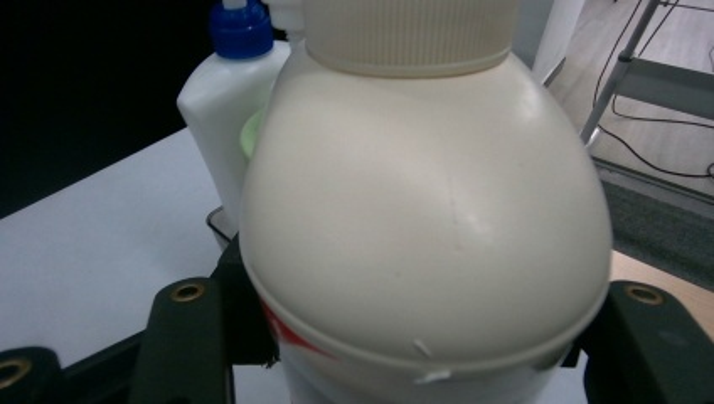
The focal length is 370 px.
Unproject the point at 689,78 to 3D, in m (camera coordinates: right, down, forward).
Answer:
(1.106, -0.409, 1.209)

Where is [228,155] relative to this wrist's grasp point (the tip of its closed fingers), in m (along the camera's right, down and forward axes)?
(-0.092, -0.036, 0.125)

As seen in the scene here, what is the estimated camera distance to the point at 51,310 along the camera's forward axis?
0.333m

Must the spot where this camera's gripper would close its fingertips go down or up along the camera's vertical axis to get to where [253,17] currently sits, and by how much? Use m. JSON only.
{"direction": "up", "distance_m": 0.112}

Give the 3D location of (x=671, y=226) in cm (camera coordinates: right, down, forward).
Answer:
(106.4, 8.4, 122.8)

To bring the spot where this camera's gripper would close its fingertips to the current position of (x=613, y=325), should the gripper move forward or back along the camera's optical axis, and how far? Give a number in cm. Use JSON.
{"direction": "back", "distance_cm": 4.5}

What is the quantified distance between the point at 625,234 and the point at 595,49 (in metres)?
1.497

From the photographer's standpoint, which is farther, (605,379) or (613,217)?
(613,217)

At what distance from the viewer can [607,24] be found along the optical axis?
2.447m

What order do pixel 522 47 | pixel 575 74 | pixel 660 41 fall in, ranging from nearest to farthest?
pixel 522 47 < pixel 575 74 < pixel 660 41

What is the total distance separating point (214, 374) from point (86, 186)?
51.4cm

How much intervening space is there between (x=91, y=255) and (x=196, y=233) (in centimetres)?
10.5

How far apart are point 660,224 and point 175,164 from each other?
148.3 centimetres

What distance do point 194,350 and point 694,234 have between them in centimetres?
161.6

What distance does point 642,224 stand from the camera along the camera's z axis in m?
1.234

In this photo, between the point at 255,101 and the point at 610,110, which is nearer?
the point at 255,101

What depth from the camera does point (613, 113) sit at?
1736mm

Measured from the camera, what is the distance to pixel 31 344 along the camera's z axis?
31.1 centimetres

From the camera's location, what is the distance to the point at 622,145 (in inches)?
61.20

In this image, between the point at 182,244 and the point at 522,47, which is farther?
the point at 522,47

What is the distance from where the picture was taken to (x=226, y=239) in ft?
0.973

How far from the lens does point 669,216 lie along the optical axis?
1260mm

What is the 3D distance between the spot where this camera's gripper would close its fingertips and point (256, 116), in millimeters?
133

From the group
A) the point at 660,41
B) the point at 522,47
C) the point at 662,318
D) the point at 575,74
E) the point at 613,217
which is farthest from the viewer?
the point at 660,41

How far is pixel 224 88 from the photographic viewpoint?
21.4cm

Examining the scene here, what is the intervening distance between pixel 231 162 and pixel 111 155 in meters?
0.529

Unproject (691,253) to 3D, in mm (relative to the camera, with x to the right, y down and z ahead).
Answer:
(1059, 164, 1150)
